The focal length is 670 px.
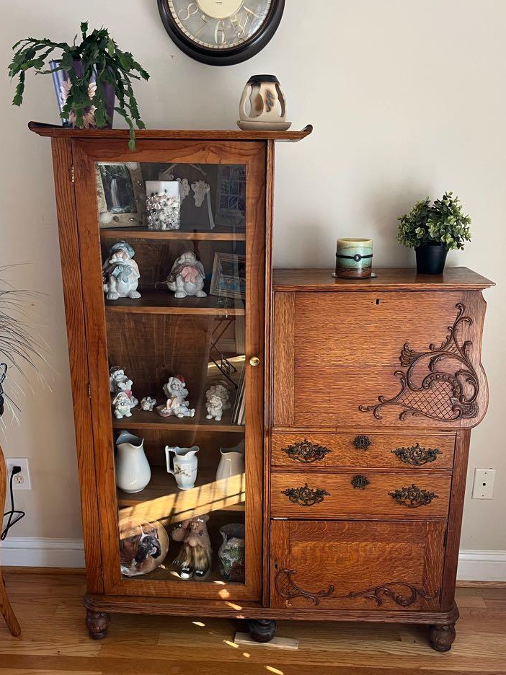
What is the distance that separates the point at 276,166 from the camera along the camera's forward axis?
6.70 feet

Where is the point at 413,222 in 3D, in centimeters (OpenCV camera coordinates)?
(46, -33, 193)

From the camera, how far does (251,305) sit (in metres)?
1.80

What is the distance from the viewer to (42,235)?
84.1 inches

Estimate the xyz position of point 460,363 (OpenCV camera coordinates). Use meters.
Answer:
(0.56, 0.07, 1.81)

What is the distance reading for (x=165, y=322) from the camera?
6.20ft

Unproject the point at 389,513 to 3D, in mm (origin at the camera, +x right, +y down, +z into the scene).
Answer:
(392, 507, 1912)

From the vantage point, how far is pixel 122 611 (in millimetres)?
1999

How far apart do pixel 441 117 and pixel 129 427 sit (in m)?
1.30

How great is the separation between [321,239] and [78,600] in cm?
145

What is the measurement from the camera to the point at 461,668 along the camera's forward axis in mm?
1947

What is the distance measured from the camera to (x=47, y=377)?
7.33 feet

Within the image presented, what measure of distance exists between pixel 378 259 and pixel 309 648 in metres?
1.22

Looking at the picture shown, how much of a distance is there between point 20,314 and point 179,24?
1.03 meters

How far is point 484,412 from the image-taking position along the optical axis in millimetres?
1823

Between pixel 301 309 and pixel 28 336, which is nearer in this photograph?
pixel 301 309

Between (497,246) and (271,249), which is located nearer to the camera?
(271,249)

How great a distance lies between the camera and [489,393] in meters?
2.20

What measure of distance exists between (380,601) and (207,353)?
2.95 feet

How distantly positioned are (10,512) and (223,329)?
109 cm

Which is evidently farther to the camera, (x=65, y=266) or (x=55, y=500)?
(x=55, y=500)
